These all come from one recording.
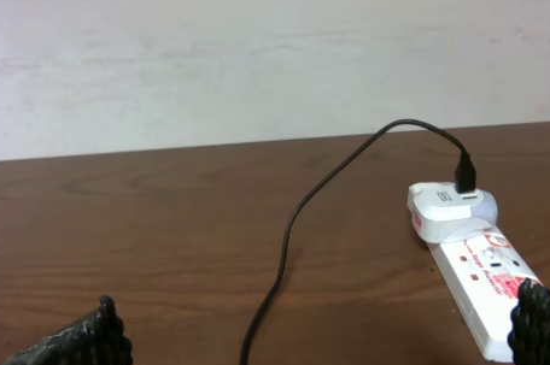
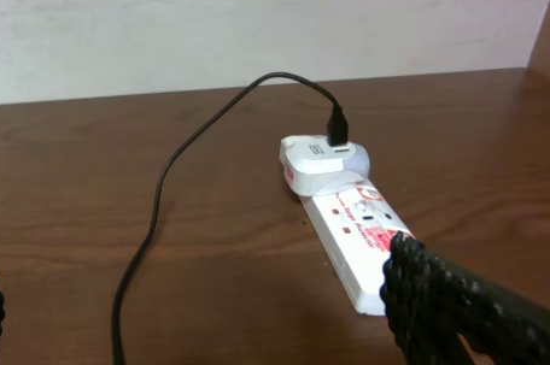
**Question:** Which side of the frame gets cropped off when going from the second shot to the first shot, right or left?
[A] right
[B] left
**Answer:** A

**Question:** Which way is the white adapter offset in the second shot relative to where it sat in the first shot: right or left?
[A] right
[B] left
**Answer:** B

